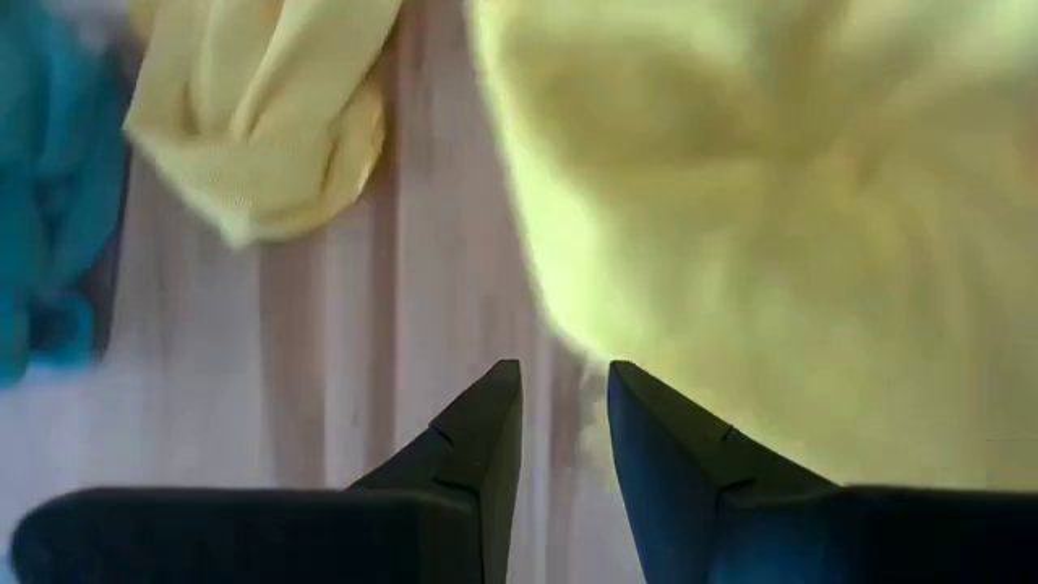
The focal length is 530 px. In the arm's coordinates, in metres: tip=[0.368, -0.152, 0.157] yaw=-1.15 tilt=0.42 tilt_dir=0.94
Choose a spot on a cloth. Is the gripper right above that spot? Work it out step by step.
Cloth: at (62, 99)
Spot straight below the gripper: (612, 338)
Offset right in the image ~ -0.290 m
Offset up in the image ~ 0.129 m
Image right, in the arm's axes = (cos(yaw), sin(yaw)) = (cos(-1.15), sin(-1.15)) = (0.408, -0.913)
Image up, in the arm's axes = (-sin(yaw), cos(yaw)) = (0.913, 0.408)
Move = offset right * image right + offset up * image up = -0.290 * (0.408, -0.913) + 0.129 * (0.913, 0.408) = (-0.001, 0.317) m
Goal = tip + move = (0.368, -0.152) + (-0.001, 0.317) = (0.367, 0.165) m
Distance to move = sqrt((-0.001)**2 + 0.317**2) = 0.317 m
Lined up (within 0.02 m)? 0.317 >= 0.02, so no
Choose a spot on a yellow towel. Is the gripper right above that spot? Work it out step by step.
Yellow towel: at (253, 122)
Spot straight below the gripper: (612, 338)
Offset right in the image ~ -0.178 m
Offset up in the image ~ 0.110 m
Image right, in the arm's axes = (cos(yaw), sin(yaw)) = (cos(-1.15), sin(-1.15)) = (0.408, -0.913)
Image up, in the arm's axes = (-sin(yaw), cos(yaw)) = (0.913, 0.408)
Move = offset right * image right + offset up * image up = -0.178 * (0.408, -0.913) + 0.110 * (0.913, 0.408) = (0.028, 0.207) m
Goal = tip + move = (0.368, -0.152) + (0.028, 0.207) = (0.396, 0.055) m
Distance to move = sqrt(0.028**2 + 0.207**2) = 0.209 m
Lined up (within 0.02 m)? 0.209 >= 0.02, so no
